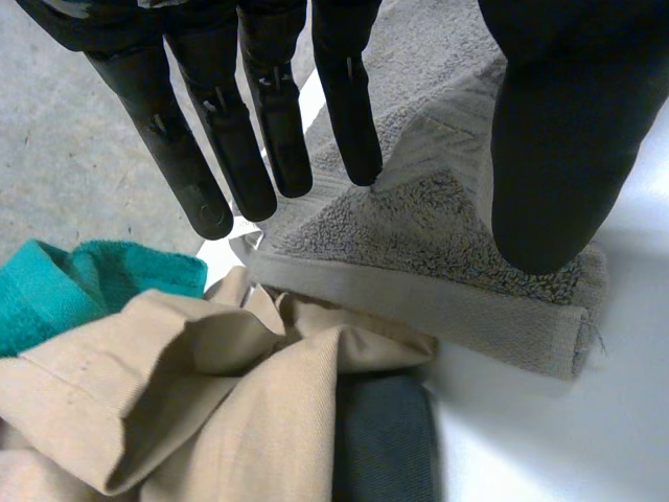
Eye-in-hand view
**The spot at pixel (187, 260) nearer to the lens than the spot at pixel (108, 173)? True or false?**
True

**How much extra distance from the camera does the spot at pixel (1, 206) have compared with the spot at pixel (49, 329), in mm? A rough figure will do. Answer in a sentence.**
In this image, the spot at pixel (1, 206) is behind the spot at pixel (49, 329) by roughly 342 mm.

**In this image, is the spot at pixel (81, 160) over 800 mm away from the camera? True or false?**
False

**Checking: how far is the spot at pixel (187, 260) from the spot at pixel (1, 206), in mm? A rough figure will do. Answer in a sentence.**
A straight line from the spot at pixel (187, 260) to the spot at pixel (1, 206) would be 378 mm long.

**what depth is the spot at pixel (45, 46) at
(in mm) A rough figure will do. Answer in a sentence.**
The spot at pixel (45, 46) is at a depth of 525 mm.

**What is the Euclidean distance between the spot at pixel (108, 173) and the spot at pixel (81, 160), in mm? A rough figure will do. Answer in a sentence.**
A straight line from the spot at pixel (108, 173) to the spot at pixel (81, 160) would be 36 mm long.

